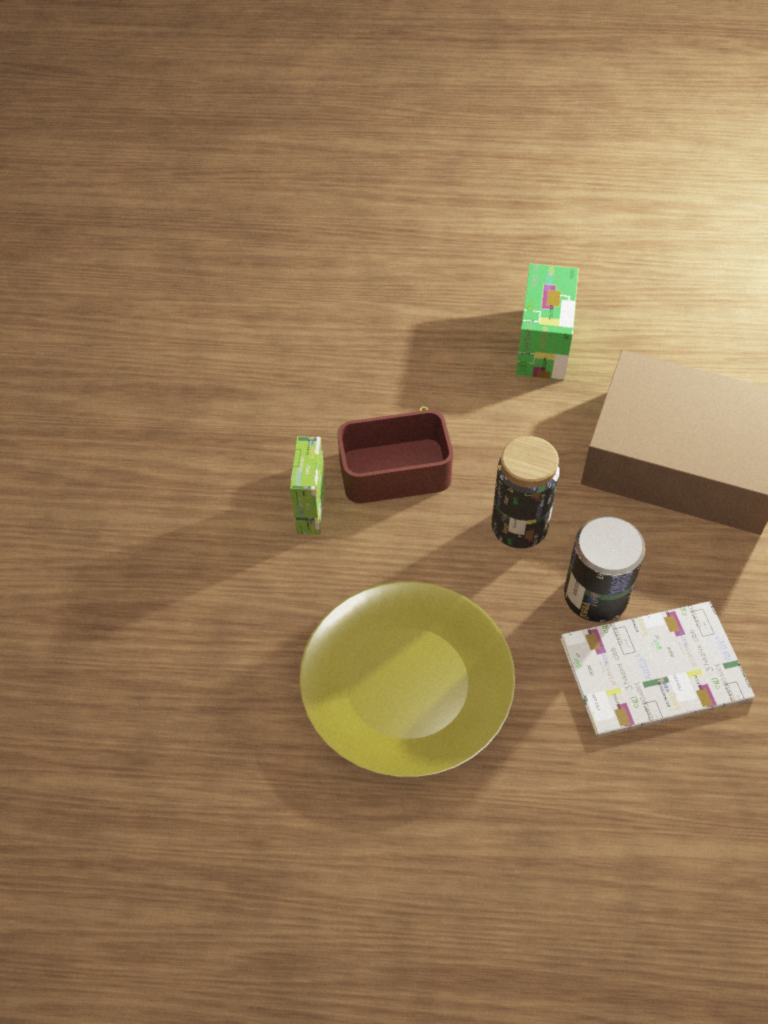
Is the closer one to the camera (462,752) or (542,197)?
(462,752)

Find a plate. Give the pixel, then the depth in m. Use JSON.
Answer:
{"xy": [407, 679], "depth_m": 1.199}

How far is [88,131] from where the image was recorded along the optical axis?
5.762 feet

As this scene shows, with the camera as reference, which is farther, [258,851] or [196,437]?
[196,437]

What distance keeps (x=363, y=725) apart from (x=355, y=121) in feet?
3.398

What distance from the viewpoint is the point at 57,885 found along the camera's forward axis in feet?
3.552

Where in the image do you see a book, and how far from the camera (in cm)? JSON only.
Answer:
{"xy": [655, 669], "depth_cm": 119.5}

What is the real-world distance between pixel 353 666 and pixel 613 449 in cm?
39.2

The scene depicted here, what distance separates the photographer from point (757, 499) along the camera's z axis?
49.37 inches

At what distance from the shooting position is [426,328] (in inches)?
59.09

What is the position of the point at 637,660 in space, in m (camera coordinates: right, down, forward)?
(0.276, 0.162, 1.201)

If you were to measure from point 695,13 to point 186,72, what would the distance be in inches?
34.83

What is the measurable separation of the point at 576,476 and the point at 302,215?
1.976ft

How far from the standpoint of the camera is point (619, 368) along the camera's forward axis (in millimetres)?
1352

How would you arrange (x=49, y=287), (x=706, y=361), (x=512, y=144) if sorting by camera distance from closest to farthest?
(x=706, y=361)
(x=49, y=287)
(x=512, y=144)

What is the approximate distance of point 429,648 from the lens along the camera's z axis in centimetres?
122.0

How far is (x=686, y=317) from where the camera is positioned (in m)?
1.505

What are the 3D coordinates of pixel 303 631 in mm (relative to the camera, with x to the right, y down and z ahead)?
(-90, 134, 1239)

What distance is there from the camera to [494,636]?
1.208 m
